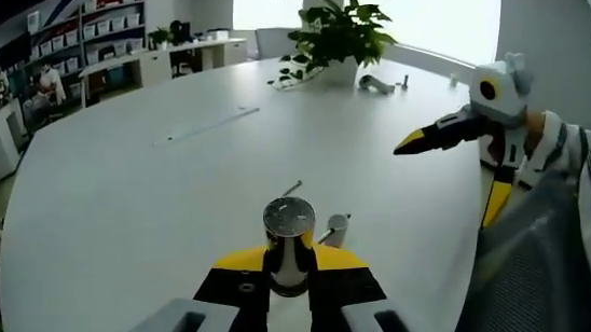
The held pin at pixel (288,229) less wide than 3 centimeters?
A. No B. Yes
B.
